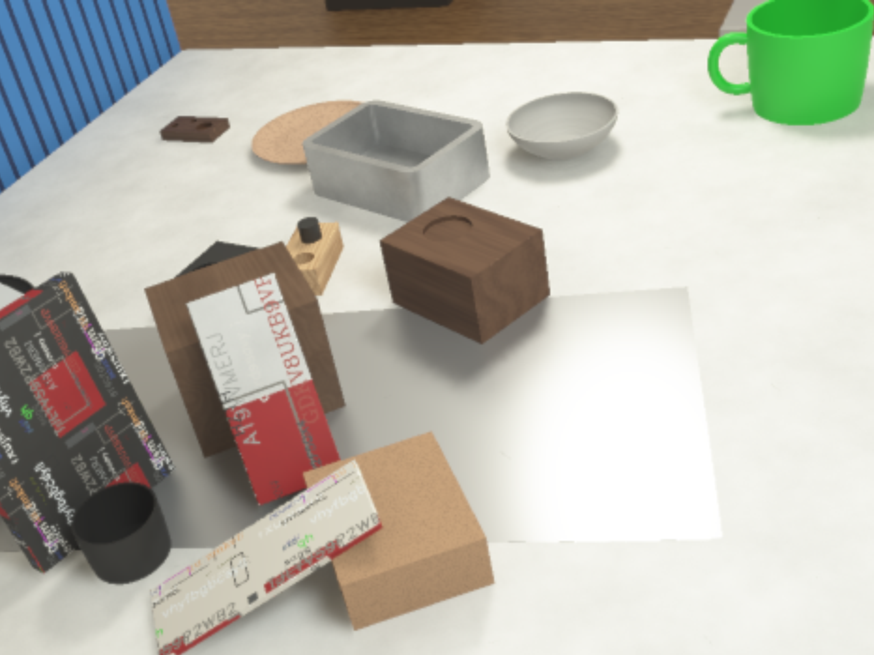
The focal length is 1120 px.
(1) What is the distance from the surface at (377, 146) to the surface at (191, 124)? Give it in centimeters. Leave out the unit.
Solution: 24.1
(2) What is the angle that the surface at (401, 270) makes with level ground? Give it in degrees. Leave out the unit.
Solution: 90
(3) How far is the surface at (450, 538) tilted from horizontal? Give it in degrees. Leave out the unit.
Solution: 1
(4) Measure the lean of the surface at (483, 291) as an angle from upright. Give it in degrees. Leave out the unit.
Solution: 1
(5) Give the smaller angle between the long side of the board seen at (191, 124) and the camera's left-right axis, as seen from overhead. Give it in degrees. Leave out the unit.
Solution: 25
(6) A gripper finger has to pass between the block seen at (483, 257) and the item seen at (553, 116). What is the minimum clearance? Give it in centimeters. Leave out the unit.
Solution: 13.9
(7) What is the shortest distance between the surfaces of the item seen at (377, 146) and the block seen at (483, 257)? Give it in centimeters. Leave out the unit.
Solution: 7.0
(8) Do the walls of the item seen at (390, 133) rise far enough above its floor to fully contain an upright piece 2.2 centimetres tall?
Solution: Yes.
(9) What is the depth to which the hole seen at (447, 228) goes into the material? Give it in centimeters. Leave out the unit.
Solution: 0.4
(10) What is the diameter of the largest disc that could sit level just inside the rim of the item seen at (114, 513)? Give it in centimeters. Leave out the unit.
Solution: 5.1
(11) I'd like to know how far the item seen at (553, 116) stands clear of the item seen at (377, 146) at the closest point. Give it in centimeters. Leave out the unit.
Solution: 2.4
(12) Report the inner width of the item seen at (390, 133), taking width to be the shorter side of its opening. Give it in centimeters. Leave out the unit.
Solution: 8.3
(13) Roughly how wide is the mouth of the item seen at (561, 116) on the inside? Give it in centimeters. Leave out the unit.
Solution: 9.4
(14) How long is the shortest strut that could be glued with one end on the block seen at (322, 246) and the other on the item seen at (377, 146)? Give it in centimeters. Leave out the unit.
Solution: 5.5
